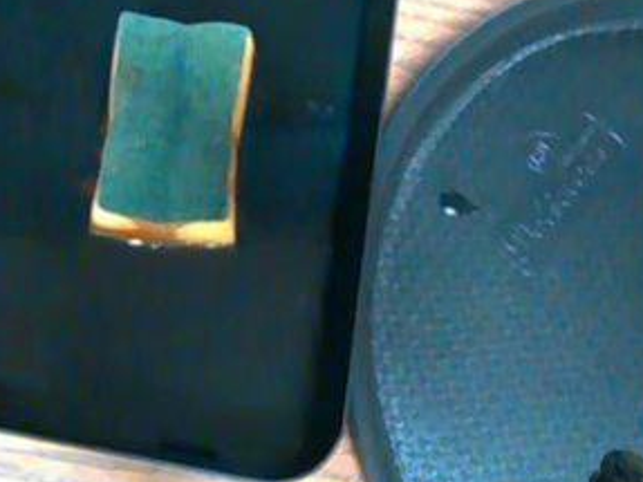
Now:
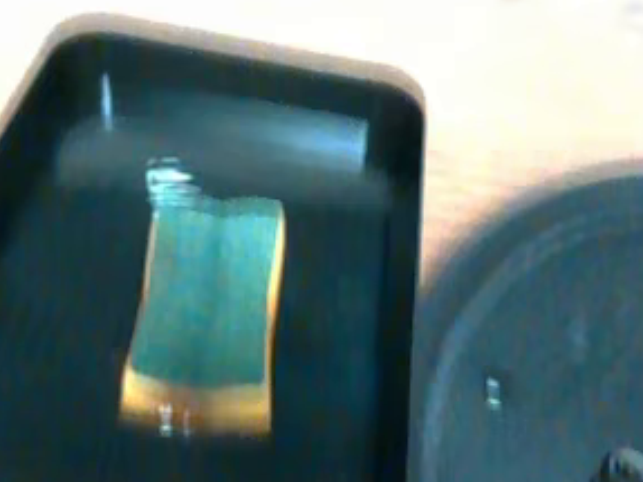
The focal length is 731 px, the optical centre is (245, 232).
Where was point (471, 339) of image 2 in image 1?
[434, 154]
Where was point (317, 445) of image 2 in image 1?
[279, 258]
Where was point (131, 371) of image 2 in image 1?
[98, 204]
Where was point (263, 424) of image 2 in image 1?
[228, 237]
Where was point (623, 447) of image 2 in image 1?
[566, 257]
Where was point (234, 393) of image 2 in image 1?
[198, 224]
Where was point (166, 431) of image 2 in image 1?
[136, 244]
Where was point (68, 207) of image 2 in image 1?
[26, 14]
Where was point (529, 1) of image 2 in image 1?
out of view
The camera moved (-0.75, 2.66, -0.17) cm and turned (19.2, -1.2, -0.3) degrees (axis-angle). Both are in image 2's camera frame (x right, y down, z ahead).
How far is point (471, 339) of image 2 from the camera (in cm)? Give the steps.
In image 1: (434, 154)
Lens distortion: small
Without the rotation = (434, 154) rotated by (-19.2, 1.2, 0.3) degrees = (455, 404)
Shift in y = 404 − 339 = 65 px
Pixels from centre = 404 − 232 = 172 px
Depth = (focal length × move down − pixels from centre × move ahead) ÷ shift = (731 × 2.66 − 172 × (-0.17)) ÷ 65 = (1944.46 − (-29.24)) ÷ 65 = 1973.7 ÷ 65 = 30.4 cm
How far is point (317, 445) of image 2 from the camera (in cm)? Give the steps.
In image 1: (279, 258)
Lens distortion: small
Without the rotation = (279, 258) rotated by (-19.2, 1.2, 0.3) degrees = (297, 517)
Shift in y = 517 − 445 = 72 px
Pixels from centre = 517 − 232 = 285 px
Depth = (focal length × move down − pixels from centre × move ahead) ÷ shift = (731 × 2.66 − 285 × (-0.17)) ÷ 72 = (1944.46 − (-48.45)) ÷ 72 = 1992.91 ÷ 72 = 27.7 cm
